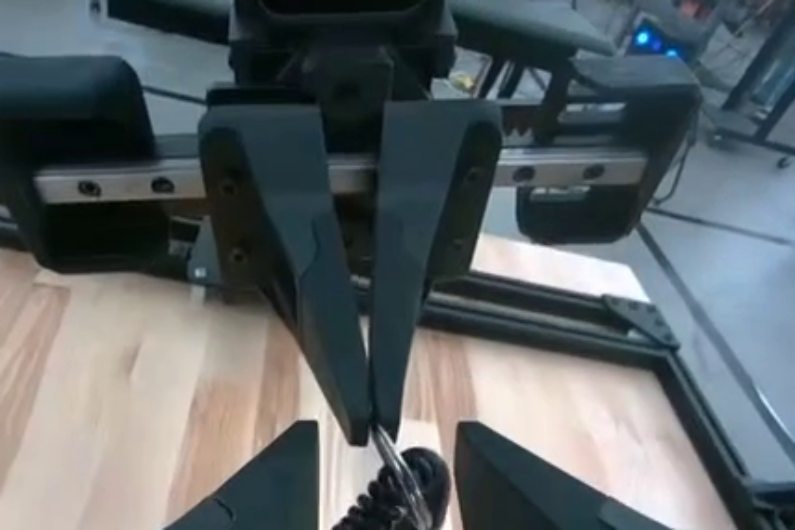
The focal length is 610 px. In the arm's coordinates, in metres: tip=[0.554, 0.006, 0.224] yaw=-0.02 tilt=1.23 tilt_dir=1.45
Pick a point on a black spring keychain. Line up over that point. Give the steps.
Black spring keychain: pixel (392, 521)
Going straight down, the gripper lands at: (343, 527)
Gap right in the picture ≈ 0.009 m
Gap up in the picture ≈ 0.000 m
Picture right, in the arm's axes = (cos(yaw), sin(yaw)) = (cos(-0.02), sin(-0.02)) = (1.000, -0.020)
Picture up, in the arm's axes = (-sin(yaw), cos(yaw)) = (0.020, 1.000)
Move = gap right × picture right + gap up × picture up = 0.009 × (1.000, -0.020) + 0.000 × (0.020, 1.000) = (0.009, 0.000) m
Goal = tip + move = (0.554, 0.006) + (0.009, 0.000) = (0.563, 0.006) m
Length of the move = √(0.009² + 0.000²) = 0.009 m
Lined up already (within 0.02 m)? 0.009 < 0.02, so yes
